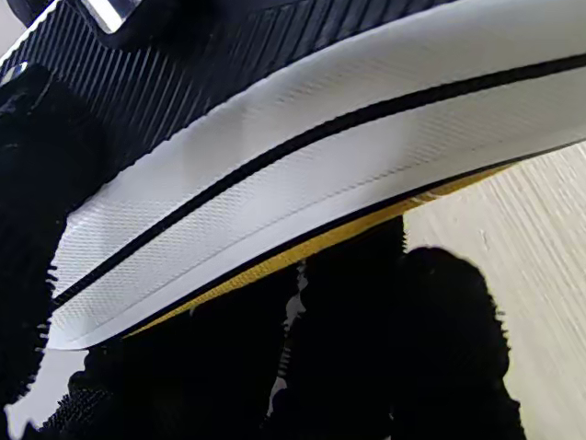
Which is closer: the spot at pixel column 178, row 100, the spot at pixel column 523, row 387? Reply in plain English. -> Of the spot at pixel column 178, row 100 and the spot at pixel column 523, row 387, the one in front from the camera's view is the spot at pixel column 178, row 100.
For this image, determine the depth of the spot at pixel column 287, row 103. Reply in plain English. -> The distance from the camera to the spot at pixel column 287, row 103 comes out to 88mm.
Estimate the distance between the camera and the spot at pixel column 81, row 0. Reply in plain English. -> In camera coordinates, the spot at pixel column 81, row 0 has a depth of 89mm.
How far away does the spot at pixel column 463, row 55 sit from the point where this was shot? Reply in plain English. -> The spot at pixel column 463, row 55 sits 83mm from the camera.
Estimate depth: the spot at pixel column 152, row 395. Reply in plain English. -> Seen from the camera, the spot at pixel column 152, row 395 lies at a depth of 104mm.
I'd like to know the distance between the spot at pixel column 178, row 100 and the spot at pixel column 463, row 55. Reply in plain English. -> Straight-line distance, the spot at pixel column 178, row 100 to the spot at pixel column 463, row 55: 46mm.
